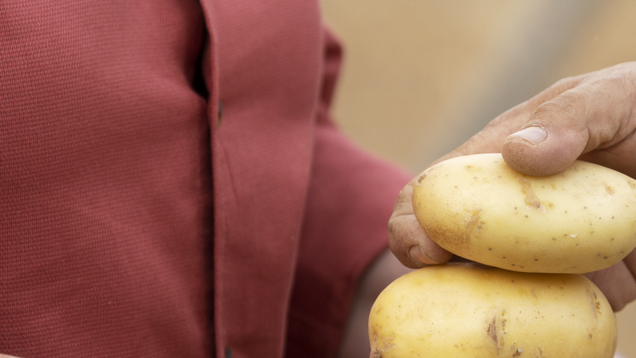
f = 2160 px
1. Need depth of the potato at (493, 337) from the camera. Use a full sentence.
In camera coordinates, the potato at (493, 337) has a depth of 39.6 in.
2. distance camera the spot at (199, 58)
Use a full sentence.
The spot at (199, 58) appears at a camera distance of 42.7 in.
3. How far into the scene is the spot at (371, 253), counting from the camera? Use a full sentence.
From the lens, the spot at (371, 253) is about 48.5 in away.
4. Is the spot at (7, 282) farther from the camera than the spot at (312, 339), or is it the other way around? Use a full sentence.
Of the spot at (7, 282) and the spot at (312, 339), the one farther from the camera is the spot at (312, 339).
